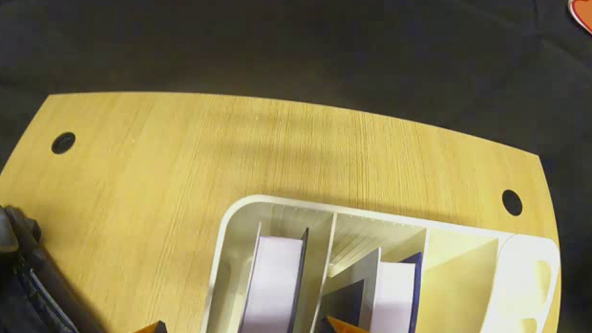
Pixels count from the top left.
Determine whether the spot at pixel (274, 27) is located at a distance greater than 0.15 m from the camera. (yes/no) Yes.
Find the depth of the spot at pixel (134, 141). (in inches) 19
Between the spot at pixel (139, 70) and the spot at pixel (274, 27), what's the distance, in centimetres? 26
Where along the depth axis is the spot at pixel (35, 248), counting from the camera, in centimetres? 32
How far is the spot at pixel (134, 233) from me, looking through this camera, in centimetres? 39
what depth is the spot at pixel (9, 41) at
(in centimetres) 32
